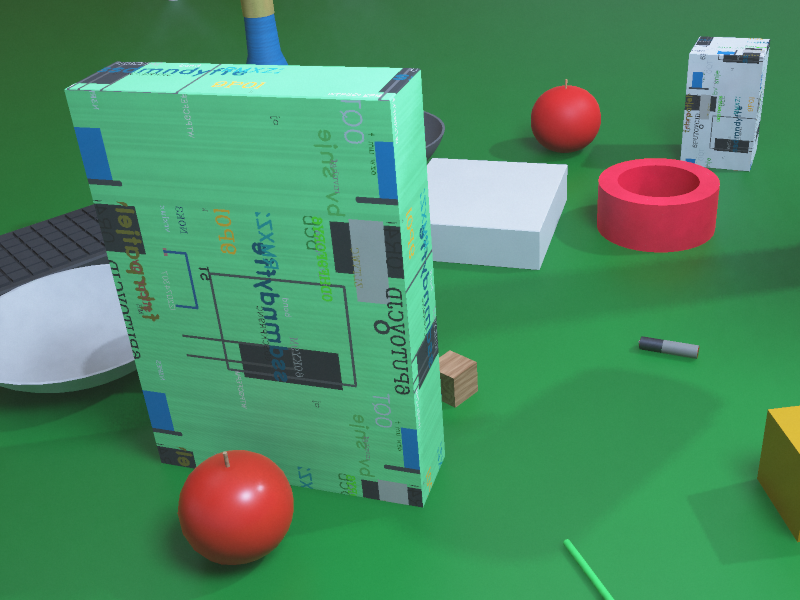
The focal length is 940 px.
How much distance lies between the spot at (245,7) and the box seen at (724,102), point to point? I need it in m. Roughly is fine.
It's about 0.50 meters.
how far away is the box seen at (724,102) from the camera in this shot
I need it in m. Roughly is fine.
About 0.99 meters from the camera.
Which one is closer up, the spot at (175,223) or the spot at (52,372)?
The spot at (175,223), by the look of it.
In three-dimensional space, how far apart are the spot at (306,57) and the spot at (52,372)? I need it in m. Roughly is fine.
Looks like 0.90 meters.
how far away is the spot at (121,497) from the camera in this shot
I need it in m. Roughly is fine.
Looks like 0.63 meters.
Work out how far the spot at (259,347) is from the camera's viewpoint. I need it in m. Roughly is fine.
That's 0.57 meters.
